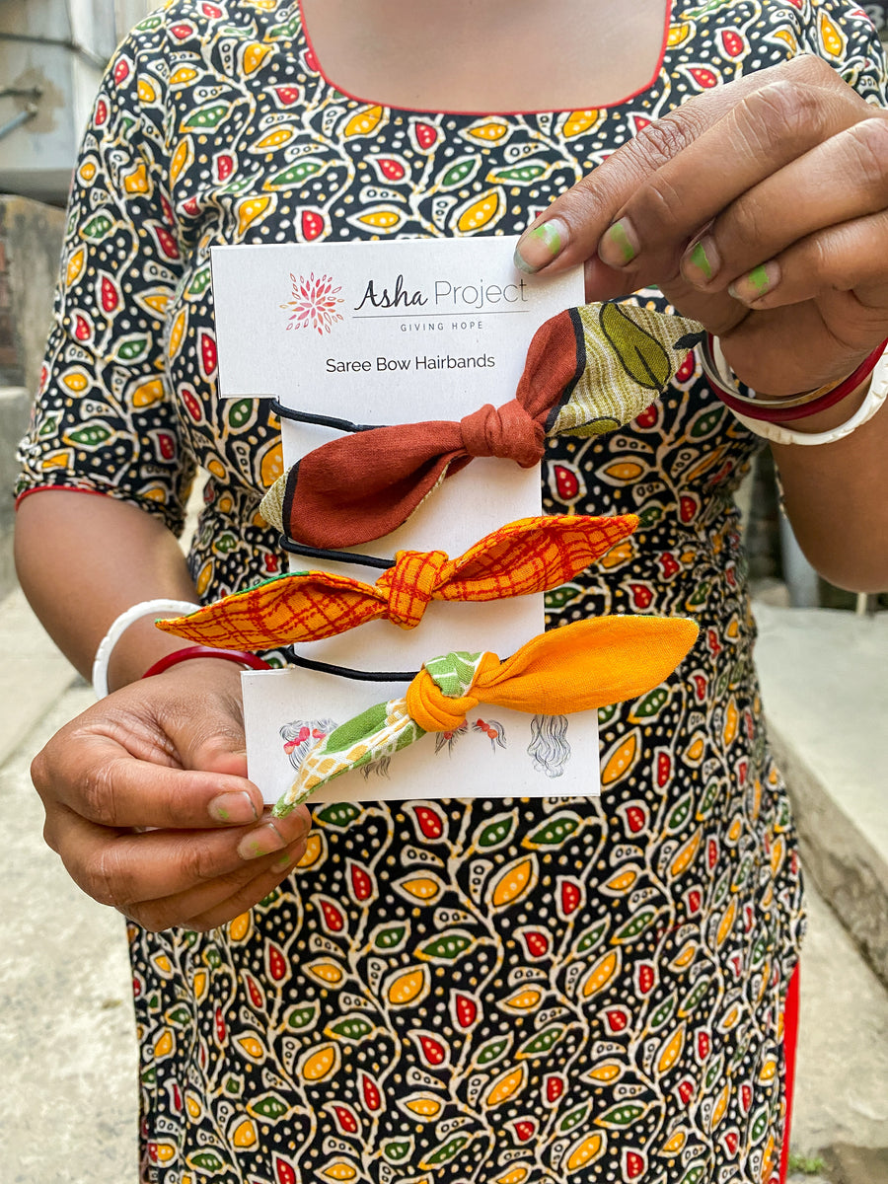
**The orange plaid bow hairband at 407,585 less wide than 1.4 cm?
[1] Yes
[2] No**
[2]

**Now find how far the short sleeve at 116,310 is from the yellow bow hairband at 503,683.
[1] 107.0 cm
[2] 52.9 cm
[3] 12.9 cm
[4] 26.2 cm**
[4]

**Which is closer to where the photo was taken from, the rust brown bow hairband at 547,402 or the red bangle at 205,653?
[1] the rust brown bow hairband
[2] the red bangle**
[1]

